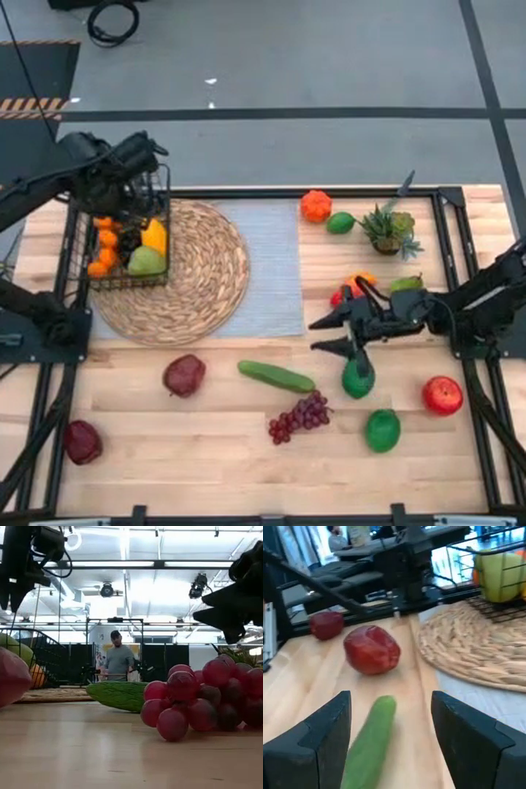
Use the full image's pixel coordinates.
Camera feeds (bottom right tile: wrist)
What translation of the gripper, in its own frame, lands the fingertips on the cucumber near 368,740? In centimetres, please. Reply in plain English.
Shift 1.5 centimetres to the left, 9.9 centimetres down and 9.2 centimetres forward.
